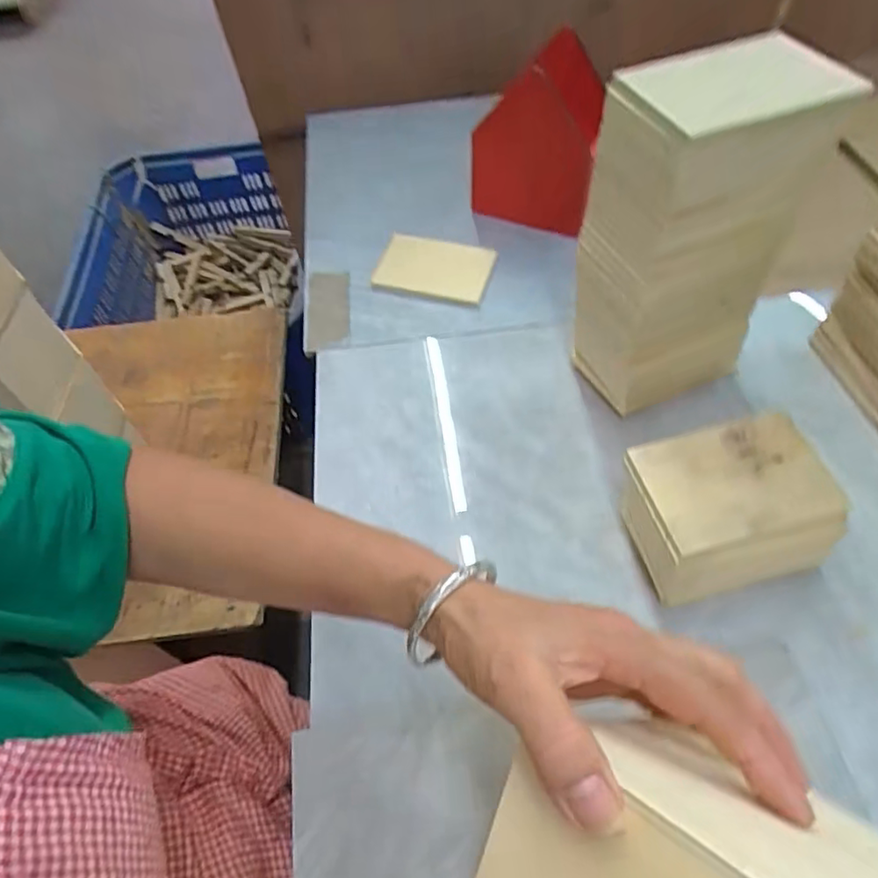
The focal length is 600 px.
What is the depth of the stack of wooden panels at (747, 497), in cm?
38.3
